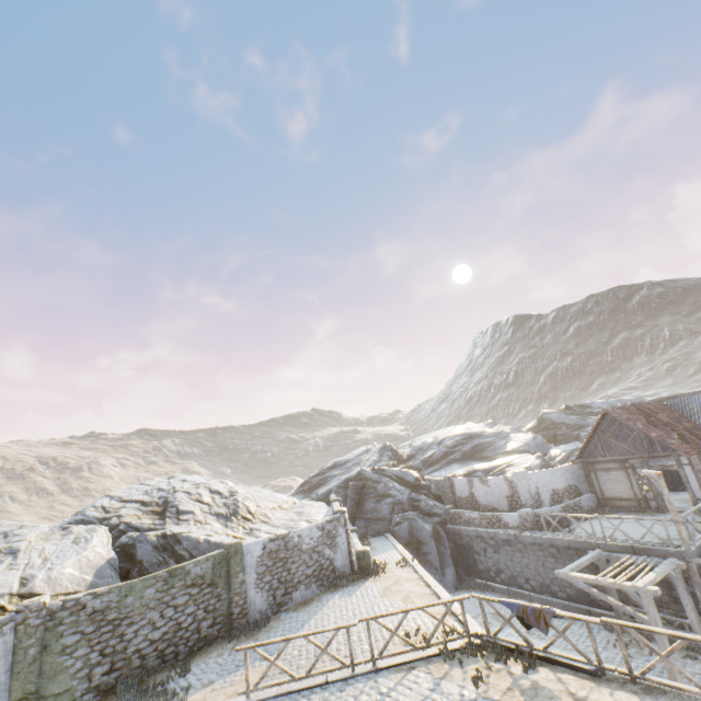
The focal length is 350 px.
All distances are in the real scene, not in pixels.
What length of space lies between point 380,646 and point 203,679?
18.5 feet

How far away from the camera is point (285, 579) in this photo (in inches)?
615

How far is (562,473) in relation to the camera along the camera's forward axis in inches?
890

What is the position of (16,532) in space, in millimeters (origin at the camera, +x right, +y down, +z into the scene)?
(-14088, 7703, 14805)

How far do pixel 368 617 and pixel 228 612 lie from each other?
691 cm

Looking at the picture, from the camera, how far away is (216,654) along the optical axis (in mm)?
12391

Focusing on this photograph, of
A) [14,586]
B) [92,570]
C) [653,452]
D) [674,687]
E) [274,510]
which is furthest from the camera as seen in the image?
[274,510]

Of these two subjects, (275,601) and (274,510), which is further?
(274,510)

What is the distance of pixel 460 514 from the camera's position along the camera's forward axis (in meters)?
24.3

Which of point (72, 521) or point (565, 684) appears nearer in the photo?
point (565, 684)

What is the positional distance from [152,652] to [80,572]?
439 centimetres

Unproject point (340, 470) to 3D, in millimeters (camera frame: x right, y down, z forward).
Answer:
(-1073, 12372, 36156)

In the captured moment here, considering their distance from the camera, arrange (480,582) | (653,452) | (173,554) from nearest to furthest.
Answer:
(173,554) → (653,452) → (480,582)

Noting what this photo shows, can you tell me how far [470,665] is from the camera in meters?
9.36

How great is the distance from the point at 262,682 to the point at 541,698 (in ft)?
24.6

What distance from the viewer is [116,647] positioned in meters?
11.6

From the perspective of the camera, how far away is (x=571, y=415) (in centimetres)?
4022

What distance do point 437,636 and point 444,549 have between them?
572 inches

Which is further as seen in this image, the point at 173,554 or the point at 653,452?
the point at 653,452

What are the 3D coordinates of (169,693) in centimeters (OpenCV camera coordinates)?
(-517, 979, 999)

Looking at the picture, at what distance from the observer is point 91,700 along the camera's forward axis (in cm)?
1065

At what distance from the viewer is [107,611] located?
38.4 feet

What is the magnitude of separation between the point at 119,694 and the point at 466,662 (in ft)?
33.7
